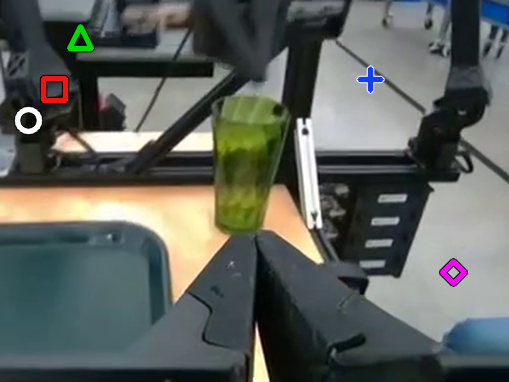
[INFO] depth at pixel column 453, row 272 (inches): 73.3
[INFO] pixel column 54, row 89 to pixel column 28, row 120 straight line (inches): 2.4
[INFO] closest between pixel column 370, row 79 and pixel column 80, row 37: pixel column 80, row 37
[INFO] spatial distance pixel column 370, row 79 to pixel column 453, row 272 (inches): 87.9
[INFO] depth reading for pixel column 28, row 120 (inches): 23.7
